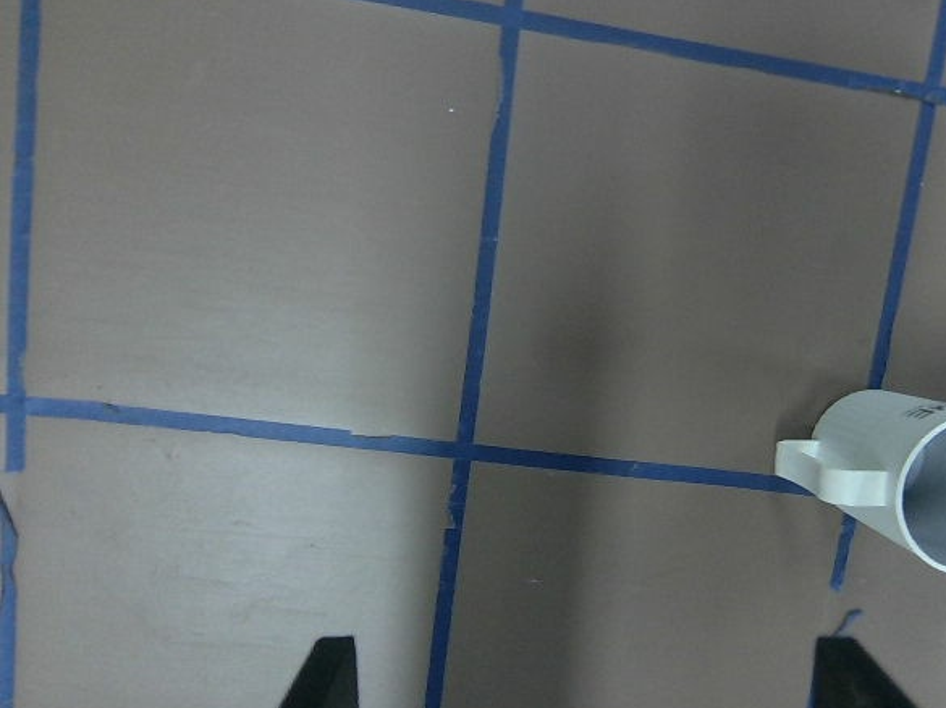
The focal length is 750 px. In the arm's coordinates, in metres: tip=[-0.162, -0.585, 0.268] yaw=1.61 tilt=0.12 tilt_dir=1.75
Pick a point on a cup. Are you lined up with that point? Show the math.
Cup: at (935, 476)
Spot straight below the gripper: (488, 441)
Gap right in the image ≈ 0.262 m
Gap up in the image ≈ -0.027 m
Image right, in the arm's axes = (cos(yaw), sin(yaw)) = (cos(1.61), sin(1.61)) = (-0.039, 0.999)
Image up, in the arm's axes = (-sin(yaw), cos(yaw)) = (-0.999, -0.039)
Move = gap right · image right + gap up · image up = 0.262 · (-0.039, 0.999) + (-0.027) · (-0.999, -0.039) = (0.017, 0.263) m
Goal = tip + move = (-0.162, -0.585) + (0.017, 0.263) = (-0.145, -0.322) m
Length of the move = √(0.017² + 0.263²) = 0.264 m
Lined up (within 0.02 m)? 0.264 ≥ 0.02, so no
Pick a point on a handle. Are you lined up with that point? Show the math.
Handle: at (846, 487)
Spot straight below the gripper: (488, 441)
Gap right in the image ≈ 0.172 m
Gap up in the image ≈ -0.016 m
Image right, in the arm's axes = (cos(yaw), sin(yaw)) = (cos(1.61), sin(1.61)) = (-0.039, 0.999)
Image up, in the arm's axes = (-sin(yaw), cos(yaw)) = (-0.999, -0.039)
Move = gap right · image right + gap up · image up = 0.172 · (-0.039, 0.999) + (-0.016) · (-0.999, -0.039) = (0.009, 0.172) m
Goal = tip + move = (-0.162, -0.585) + (0.009, 0.172) = (-0.153, -0.413) m
Length of the move = √(0.009² + 0.172²) = 0.172 m
Lined up (within 0.02 m)? 0.172 ≥ 0.02, so no
